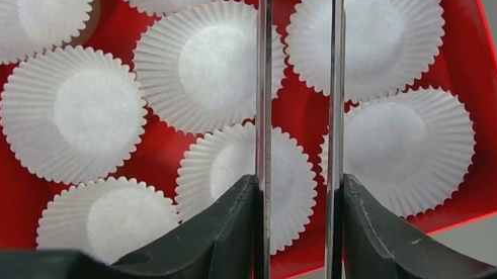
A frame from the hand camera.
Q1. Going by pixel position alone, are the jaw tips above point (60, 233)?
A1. yes

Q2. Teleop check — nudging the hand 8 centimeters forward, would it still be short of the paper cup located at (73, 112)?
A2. no

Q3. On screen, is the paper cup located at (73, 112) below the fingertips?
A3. no

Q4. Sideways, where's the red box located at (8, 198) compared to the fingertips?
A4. left by 15.1 centimeters

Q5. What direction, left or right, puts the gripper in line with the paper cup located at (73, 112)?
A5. left

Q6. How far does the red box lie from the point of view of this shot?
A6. 20.4 centimeters

